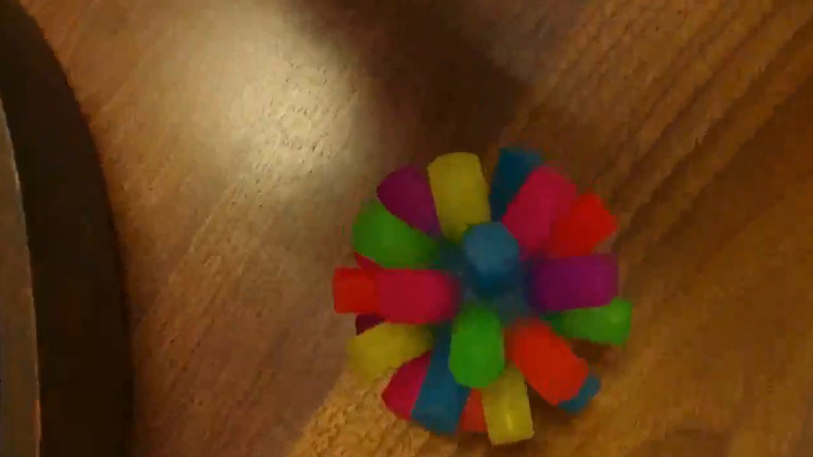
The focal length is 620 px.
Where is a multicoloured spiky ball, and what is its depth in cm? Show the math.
Location: (443, 280)
Opposite edges: (455, 153), (506, 442)
Size in pixels = √((506 - 455)² + (442 - 153)²) = 293 px
Physical size ≈ 6.9 cm
Distance = focal length · physical size / size in pixels = 620 · 6.9 / 293 = 14.6 cm
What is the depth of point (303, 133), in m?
0.203
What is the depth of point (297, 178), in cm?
20.3
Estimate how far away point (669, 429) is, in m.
0.188
